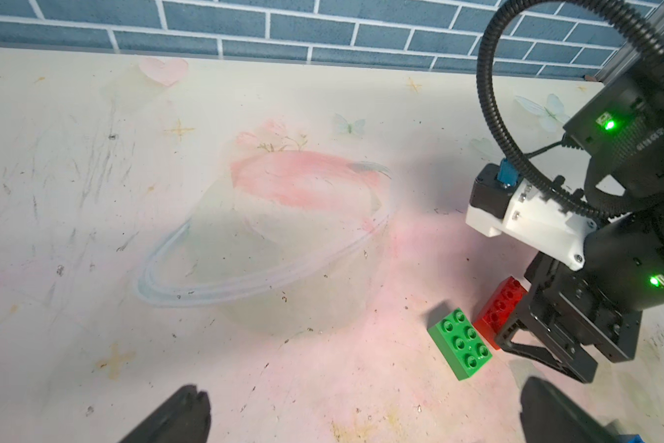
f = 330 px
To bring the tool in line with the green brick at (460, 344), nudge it right.
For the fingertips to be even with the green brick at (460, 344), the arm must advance 14.3 centimeters.
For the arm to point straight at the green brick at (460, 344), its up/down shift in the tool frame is 14.9 centimeters down.
